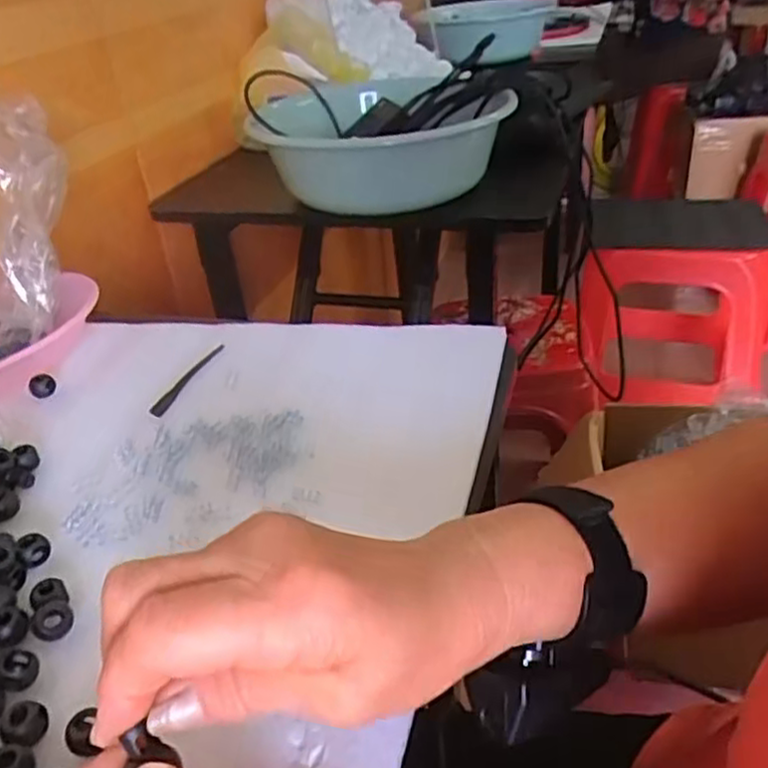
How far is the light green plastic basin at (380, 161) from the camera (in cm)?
81.9
